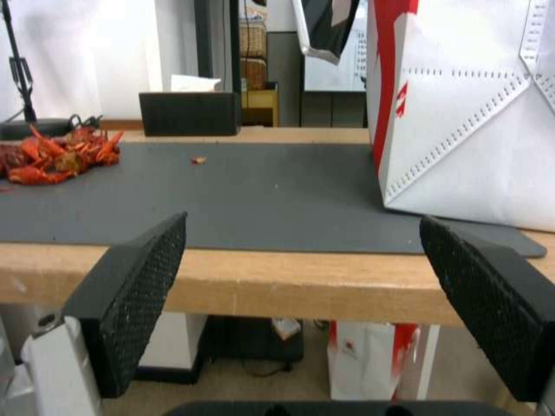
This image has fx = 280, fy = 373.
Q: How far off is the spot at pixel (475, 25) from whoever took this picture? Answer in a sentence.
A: From the lens, the spot at pixel (475, 25) is about 9.0 inches away.
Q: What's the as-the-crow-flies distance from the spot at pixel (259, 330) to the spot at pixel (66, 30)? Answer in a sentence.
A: The Euclidean distance from the spot at pixel (259, 330) to the spot at pixel (66, 30) measures 40.7 inches.
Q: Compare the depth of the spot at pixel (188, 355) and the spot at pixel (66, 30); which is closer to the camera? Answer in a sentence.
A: Looking at the spot at pixel (188, 355) and the spot at pixel (66, 30), what sits nearer the lens is the spot at pixel (66, 30).
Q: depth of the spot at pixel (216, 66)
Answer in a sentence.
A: In camera coordinates, the spot at pixel (216, 66) has a depth of 41.7 inches.
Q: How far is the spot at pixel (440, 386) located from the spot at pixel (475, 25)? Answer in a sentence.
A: The distance separating the spot at pixel (440, 386) and the spot at pixel (475, 25) is roughly 45.5 inches.
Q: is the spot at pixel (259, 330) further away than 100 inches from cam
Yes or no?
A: no
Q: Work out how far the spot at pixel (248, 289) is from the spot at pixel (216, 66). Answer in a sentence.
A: Measured in 3D, the distance from the spot at pixel (248, 289) to the spot at pixel (216, 66) is 39.4 inches.
